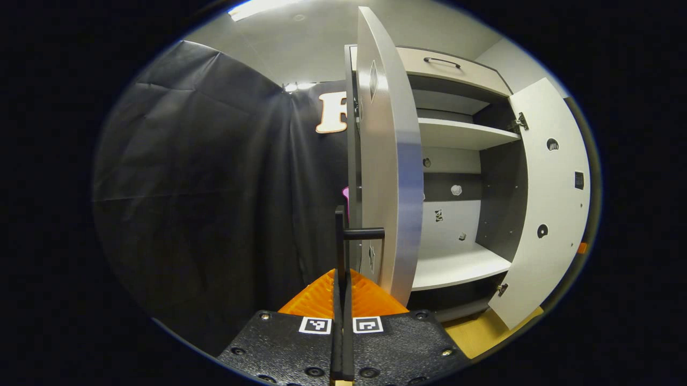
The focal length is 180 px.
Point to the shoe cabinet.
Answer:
(462,134)

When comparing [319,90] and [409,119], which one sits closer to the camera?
[409,119]

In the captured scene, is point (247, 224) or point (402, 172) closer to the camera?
point (402, 172)

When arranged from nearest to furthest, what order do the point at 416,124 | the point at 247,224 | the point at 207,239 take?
the point at 416,124 → the point at 207,239 → the point at 247,224

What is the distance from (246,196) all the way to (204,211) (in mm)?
219

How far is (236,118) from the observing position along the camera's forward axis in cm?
58.5

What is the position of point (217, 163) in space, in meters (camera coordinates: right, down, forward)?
(-0.482, -0.137, 0.525)

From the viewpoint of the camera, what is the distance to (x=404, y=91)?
8.7 centimetres

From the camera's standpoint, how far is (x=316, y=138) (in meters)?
0.839

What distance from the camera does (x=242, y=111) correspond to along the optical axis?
608 millimetres

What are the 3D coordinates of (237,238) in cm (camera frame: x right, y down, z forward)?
(-43.4, 20.6, 59.3)

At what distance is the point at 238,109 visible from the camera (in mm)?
583

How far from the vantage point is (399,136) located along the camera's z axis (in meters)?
0.091

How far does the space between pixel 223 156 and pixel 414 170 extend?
708 millimetres

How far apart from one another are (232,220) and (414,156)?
70.4cm

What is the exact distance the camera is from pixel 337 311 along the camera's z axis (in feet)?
0.239

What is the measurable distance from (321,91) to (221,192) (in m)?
0.790

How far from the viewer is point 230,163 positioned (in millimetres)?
583
